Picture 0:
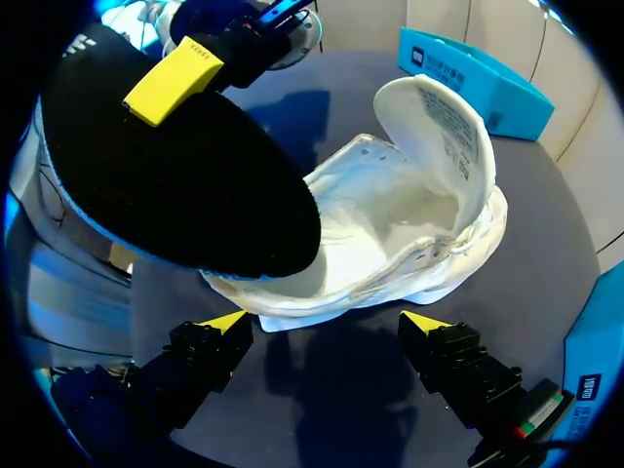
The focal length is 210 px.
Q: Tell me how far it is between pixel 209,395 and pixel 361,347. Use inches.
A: around 6.9 in
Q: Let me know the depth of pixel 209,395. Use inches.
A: around 5.8 in
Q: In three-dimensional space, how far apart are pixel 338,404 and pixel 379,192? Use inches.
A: around 7.4 in
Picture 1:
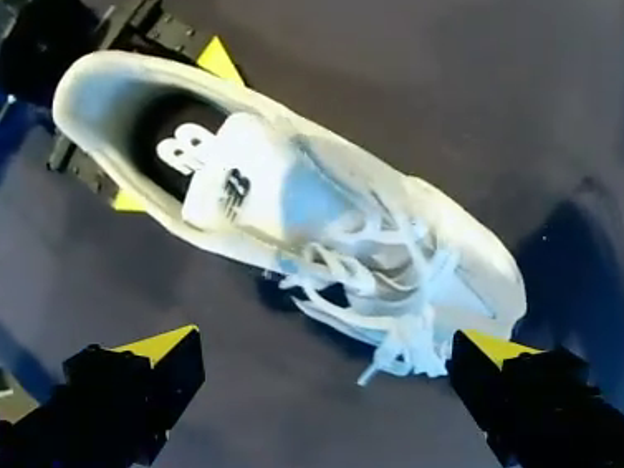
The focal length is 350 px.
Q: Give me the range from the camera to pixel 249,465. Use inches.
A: around 10.5 in
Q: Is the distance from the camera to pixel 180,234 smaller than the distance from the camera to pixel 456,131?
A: yes
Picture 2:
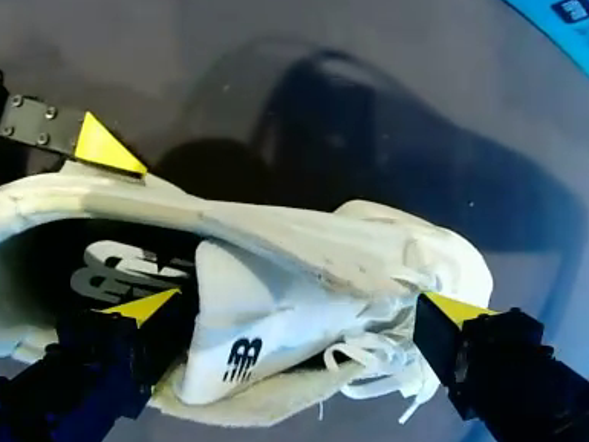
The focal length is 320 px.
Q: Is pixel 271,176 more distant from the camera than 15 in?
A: no
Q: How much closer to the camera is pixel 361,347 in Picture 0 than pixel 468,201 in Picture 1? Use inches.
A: 2.5 in
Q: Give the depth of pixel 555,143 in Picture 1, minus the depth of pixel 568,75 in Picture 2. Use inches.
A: -3.4 in
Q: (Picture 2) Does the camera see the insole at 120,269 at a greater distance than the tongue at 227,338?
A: yes
